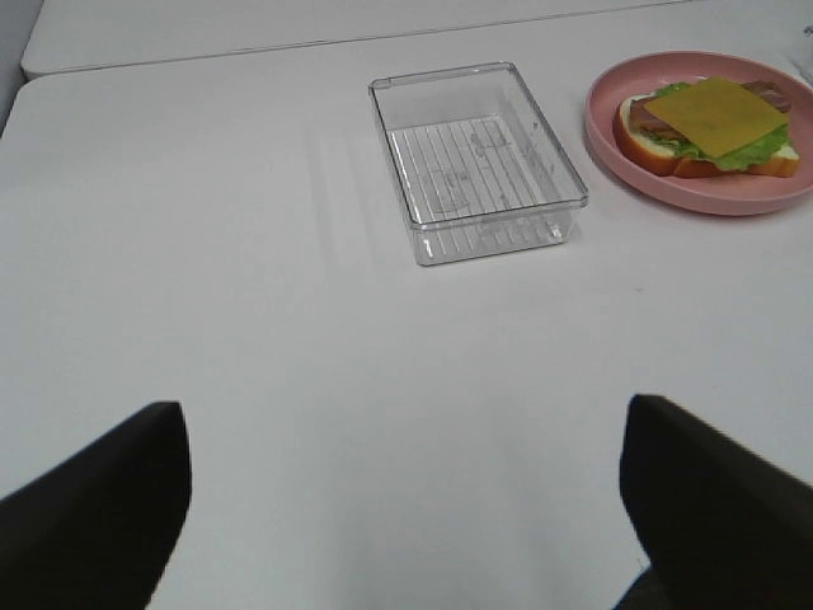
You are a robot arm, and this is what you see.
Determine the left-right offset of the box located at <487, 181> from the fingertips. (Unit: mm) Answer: right by 78 mm
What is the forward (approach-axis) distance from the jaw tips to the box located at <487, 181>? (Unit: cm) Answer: 43.0 cm
